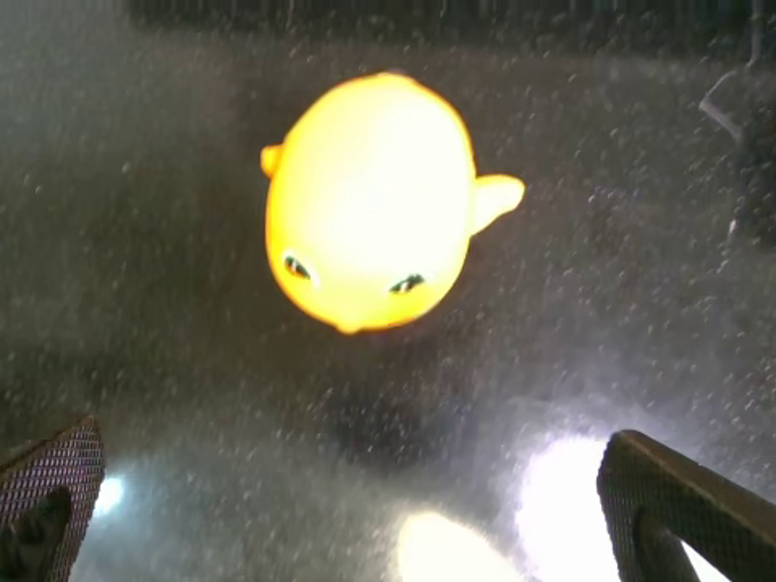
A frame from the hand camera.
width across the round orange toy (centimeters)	6.6
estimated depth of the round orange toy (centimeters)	12.8
